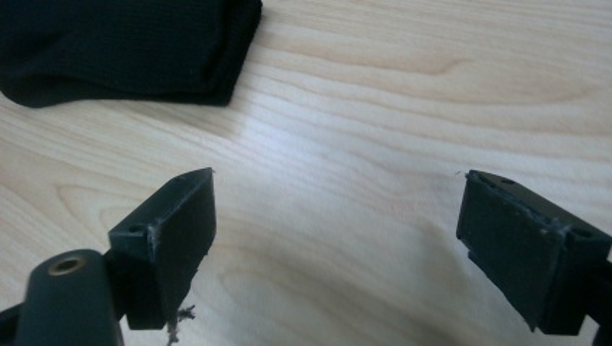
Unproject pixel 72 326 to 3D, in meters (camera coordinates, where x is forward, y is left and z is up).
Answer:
(0.047, 0.035, -0.023)

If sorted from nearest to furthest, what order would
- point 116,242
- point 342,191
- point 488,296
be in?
point 116,242 → point 488,296 → point 342,191

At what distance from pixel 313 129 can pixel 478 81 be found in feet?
0.248

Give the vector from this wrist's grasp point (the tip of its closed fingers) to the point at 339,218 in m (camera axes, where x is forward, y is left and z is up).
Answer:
(0.008, -0.004, -0.011)

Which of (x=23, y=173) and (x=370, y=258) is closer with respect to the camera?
(x=370, y=258)

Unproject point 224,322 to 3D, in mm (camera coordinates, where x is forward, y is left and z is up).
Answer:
(109, 28, -52)

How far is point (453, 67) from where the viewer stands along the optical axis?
143 millimetres

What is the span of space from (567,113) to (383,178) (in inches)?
3.10

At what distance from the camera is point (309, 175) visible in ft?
0.427

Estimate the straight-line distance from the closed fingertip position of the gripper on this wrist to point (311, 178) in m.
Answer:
0.019

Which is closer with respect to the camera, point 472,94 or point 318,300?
point 318,300

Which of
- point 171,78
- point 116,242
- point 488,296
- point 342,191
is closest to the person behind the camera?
point 116,242

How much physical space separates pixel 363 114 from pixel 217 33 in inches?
3.27

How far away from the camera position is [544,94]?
130mm

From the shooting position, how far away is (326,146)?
0.135 metres

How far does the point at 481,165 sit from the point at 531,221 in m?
0.058

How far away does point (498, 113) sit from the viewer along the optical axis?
0.129 meters

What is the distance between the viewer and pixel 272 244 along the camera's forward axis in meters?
0.119

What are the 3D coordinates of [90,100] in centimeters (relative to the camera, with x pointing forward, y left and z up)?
(17.1, 11.8, 4.0)

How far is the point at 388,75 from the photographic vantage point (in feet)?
0.482

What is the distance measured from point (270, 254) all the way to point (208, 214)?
0.120 feet

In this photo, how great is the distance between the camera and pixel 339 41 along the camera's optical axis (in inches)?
6.38

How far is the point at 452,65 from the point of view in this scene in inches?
5.67

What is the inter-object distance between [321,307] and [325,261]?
0.61 inches

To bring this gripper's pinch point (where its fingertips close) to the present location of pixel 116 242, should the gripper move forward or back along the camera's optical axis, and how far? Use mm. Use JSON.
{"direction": "back", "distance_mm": 50}

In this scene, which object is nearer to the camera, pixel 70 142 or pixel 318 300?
pixel 318 300

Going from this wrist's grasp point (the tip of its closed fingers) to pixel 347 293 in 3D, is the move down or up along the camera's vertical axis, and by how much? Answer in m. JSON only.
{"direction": "down", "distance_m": 0.035}
